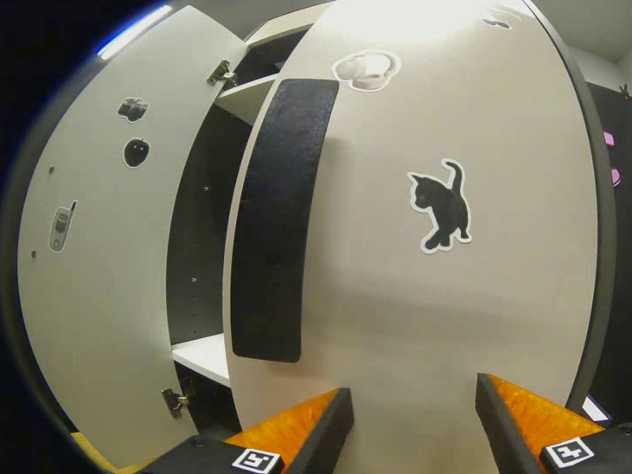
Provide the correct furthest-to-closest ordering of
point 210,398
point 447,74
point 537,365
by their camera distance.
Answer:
1. point 210,398
2. point 447,74
3. point 537,365

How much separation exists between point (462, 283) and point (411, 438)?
0.135 metres

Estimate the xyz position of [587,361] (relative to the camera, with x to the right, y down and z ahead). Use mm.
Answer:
(194, 104, 108)

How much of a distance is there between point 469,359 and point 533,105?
220 millimetres

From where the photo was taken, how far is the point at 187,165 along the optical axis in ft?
1.270

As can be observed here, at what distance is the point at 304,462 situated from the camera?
0.227 feet

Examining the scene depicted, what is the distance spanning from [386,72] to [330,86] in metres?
0.061

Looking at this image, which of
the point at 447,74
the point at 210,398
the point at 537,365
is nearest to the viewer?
the point at 537,365

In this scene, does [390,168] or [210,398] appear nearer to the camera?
[390,168]

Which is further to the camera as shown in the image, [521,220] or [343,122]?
[343,122]

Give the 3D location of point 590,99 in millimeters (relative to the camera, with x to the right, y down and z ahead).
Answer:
(222, -161, 126)

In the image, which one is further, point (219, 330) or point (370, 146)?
point (219, 330)

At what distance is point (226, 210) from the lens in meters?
0.483

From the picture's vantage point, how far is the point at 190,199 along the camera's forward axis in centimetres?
40.5

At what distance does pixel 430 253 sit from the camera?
14.9 cm

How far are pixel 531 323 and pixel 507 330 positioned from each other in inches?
0.71

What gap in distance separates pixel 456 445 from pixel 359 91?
30.4 centimetres

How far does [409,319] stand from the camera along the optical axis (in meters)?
0.149

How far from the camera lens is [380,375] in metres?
0.149

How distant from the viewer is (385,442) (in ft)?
0.467

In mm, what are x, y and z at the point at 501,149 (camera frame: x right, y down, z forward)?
(115, -71, 144)

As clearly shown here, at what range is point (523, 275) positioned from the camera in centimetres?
13.2

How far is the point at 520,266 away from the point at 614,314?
667mm
